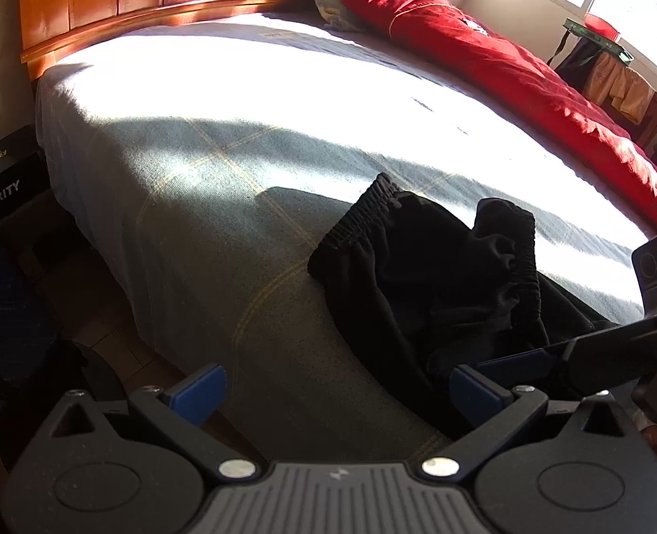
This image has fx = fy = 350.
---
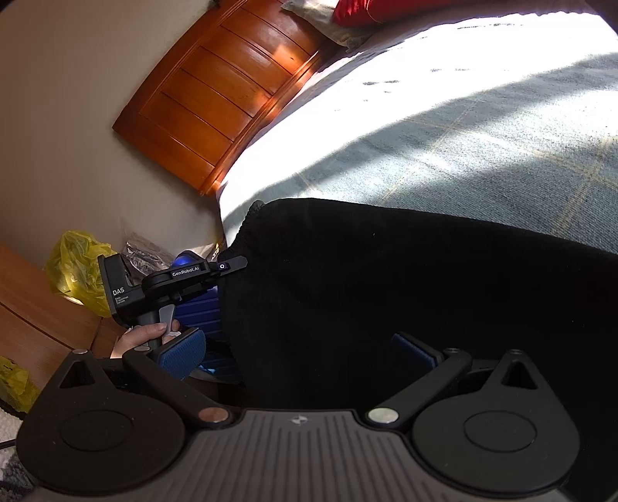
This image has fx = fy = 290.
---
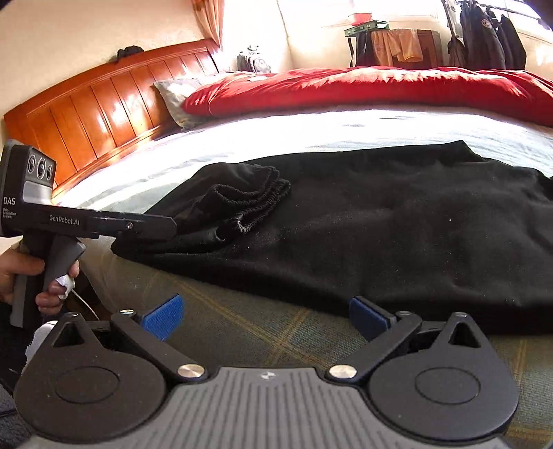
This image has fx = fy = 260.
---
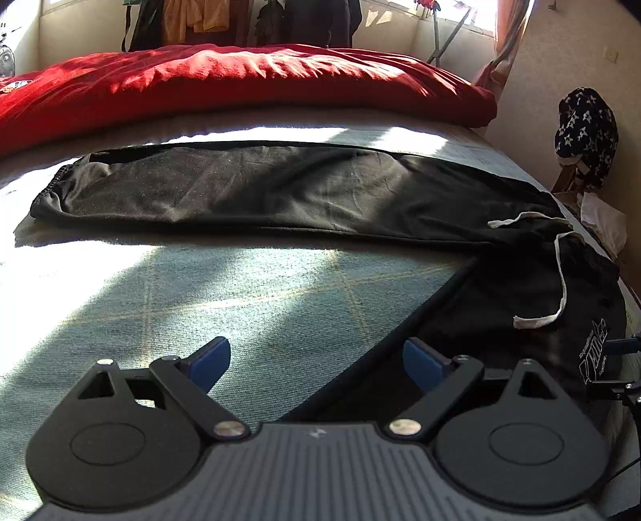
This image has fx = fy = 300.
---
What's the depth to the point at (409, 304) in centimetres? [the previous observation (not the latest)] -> 13.9 centimetres
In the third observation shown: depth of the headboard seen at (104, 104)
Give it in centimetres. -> 98.5 centimetres
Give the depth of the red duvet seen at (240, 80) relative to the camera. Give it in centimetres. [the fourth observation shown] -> 47.5 centimetres
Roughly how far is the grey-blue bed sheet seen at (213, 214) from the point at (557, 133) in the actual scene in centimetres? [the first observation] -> 76.5 centimetres
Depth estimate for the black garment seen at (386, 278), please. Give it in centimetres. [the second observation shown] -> 22.0 centimetres
